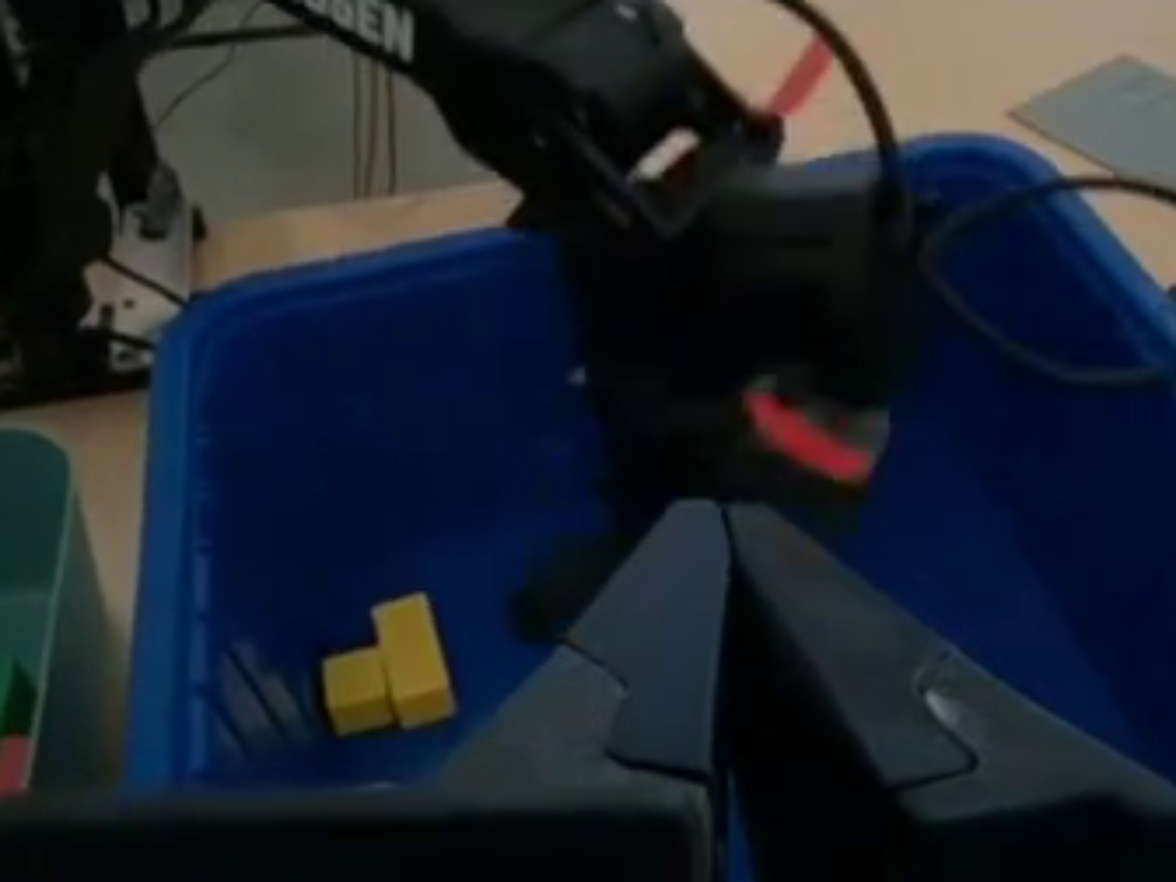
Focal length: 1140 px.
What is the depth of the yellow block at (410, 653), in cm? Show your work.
Physical size ~ 6.5 cm
Endpoints: (397, 599), (428, 721)
Size in the image = sqrt((428 - 397)**2 + (721 - 599)**2) = 126 px
Distance = focal length * physical size / size in the image = 1140 * 6.5 / 126 = 58.8 cm
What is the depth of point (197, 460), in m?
0.47
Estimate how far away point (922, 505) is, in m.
0.67
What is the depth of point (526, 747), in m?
0.06
